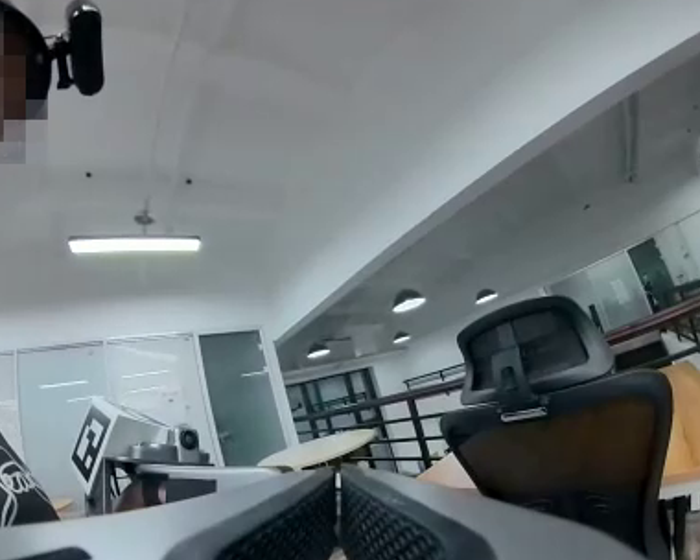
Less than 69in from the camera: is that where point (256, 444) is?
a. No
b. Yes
a. No
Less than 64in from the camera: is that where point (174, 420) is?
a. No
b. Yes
a. No
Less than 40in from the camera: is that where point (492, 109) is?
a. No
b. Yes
a. No
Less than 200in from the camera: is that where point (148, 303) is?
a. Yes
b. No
a. Yes
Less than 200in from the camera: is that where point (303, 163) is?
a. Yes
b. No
a. Yes
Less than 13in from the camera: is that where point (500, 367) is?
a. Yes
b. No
b. No
